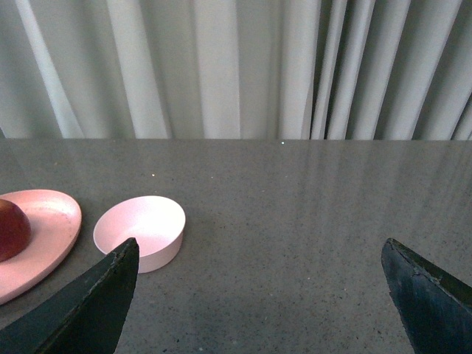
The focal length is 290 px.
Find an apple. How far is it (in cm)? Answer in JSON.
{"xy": [15, 228], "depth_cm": 38.8}
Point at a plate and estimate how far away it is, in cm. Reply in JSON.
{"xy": [53, 213], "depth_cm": 47.2}
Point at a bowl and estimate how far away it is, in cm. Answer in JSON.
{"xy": [153, 219], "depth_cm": 44.3}
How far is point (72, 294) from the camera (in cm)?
7.1
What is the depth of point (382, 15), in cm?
54.1
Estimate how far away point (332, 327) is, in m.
0.32
